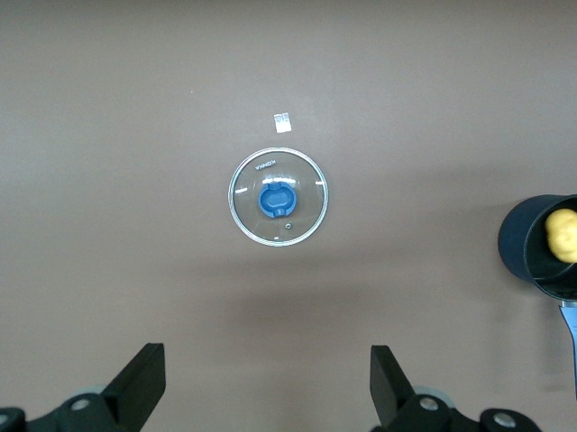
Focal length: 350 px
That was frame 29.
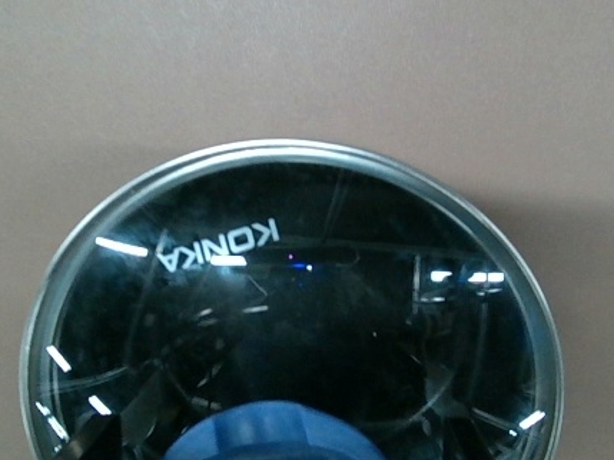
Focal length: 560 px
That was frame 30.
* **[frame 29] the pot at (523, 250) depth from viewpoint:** 541 mm
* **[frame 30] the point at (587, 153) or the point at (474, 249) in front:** the point at (474, 249)
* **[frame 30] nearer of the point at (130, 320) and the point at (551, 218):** the point at (130, 320)
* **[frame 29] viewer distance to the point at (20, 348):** 656 mm
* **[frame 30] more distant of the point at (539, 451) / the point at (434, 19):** the point at (434, 19)
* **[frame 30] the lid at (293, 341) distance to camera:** 180 mm
